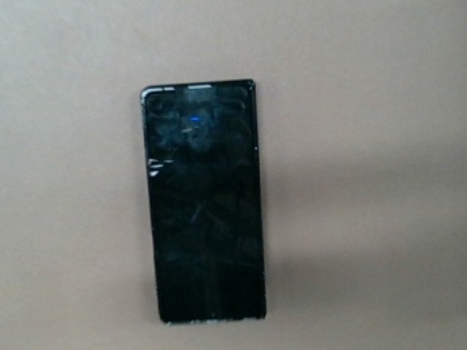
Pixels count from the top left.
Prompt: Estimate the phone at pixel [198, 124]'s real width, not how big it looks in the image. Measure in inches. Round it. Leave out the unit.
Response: 3

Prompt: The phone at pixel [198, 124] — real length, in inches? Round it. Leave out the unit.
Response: 6

